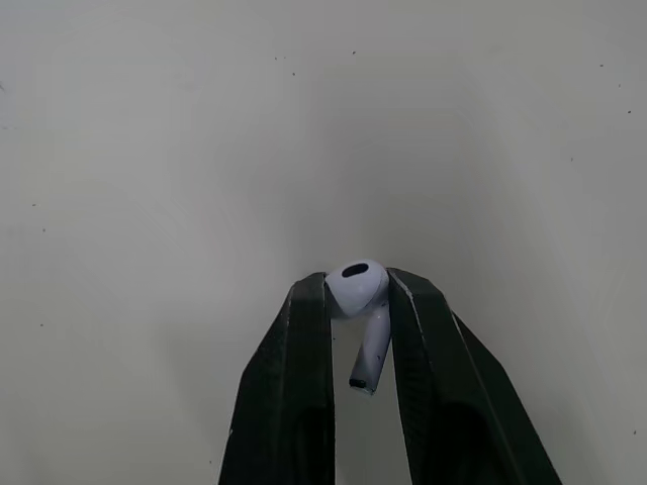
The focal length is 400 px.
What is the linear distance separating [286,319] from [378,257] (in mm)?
39

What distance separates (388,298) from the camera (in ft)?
0.295

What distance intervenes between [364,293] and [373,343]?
1.1cm

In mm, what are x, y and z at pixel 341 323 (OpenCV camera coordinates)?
(4, 20, 99)

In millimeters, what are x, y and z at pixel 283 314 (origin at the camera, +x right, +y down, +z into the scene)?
(-8, 13, 75)

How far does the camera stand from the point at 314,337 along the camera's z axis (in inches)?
2.70

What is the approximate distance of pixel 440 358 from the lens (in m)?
0.064

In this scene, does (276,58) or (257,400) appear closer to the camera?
(257,400)

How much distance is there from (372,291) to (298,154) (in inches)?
1.62

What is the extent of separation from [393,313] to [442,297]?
12 millimetres

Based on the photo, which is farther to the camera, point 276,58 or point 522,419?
point 276,58

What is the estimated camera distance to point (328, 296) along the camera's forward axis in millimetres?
86

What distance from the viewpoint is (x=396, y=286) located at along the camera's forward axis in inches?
3.35

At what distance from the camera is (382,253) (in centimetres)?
10.4

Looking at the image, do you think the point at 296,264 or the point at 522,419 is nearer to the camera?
the point at 522,419

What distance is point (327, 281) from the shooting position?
3.54 inches

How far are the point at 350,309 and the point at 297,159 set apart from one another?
42mm

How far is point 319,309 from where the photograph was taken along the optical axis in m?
0.075

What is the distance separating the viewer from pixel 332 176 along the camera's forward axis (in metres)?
0.104

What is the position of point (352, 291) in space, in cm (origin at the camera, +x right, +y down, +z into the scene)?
(0.6, 1.1, 8.9)
